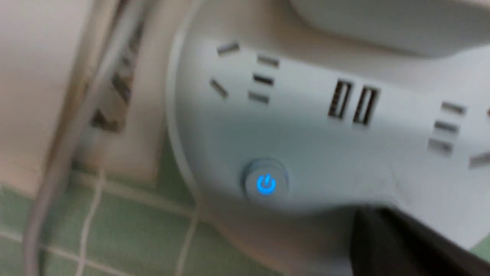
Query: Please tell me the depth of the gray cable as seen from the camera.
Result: 12.8 centimetres
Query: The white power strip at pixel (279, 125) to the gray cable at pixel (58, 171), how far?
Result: 8.2 centimetres
